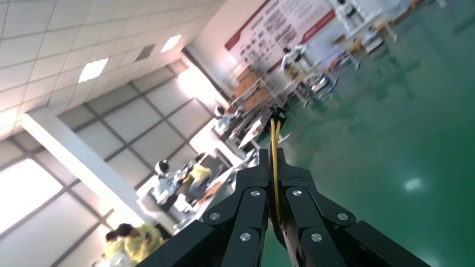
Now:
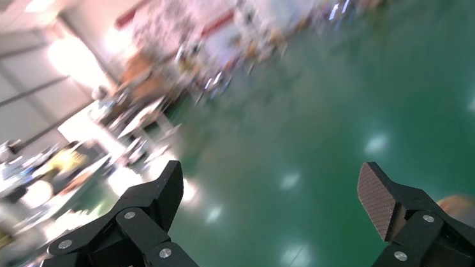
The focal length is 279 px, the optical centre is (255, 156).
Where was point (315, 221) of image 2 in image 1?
[461, 231]
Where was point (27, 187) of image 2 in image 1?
[176, 195]
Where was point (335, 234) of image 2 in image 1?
out of view
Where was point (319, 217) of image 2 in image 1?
[466, 227]
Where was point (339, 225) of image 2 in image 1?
out of view
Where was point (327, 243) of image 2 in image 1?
out of view
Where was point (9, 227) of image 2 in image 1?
[165, 227]
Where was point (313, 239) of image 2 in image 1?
[461, 253]
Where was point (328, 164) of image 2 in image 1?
[471, 163]
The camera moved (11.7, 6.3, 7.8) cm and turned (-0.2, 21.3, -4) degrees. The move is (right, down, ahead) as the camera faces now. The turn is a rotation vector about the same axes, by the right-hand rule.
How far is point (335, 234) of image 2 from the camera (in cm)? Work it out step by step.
Match in image 1: out of view, so can't triangulate
Depth by eye ≈ 183.5 cm
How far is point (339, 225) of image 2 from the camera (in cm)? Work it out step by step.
Match in image 1: out of view, so can't triangulate
Depth by eye ≈ 187.7 cm
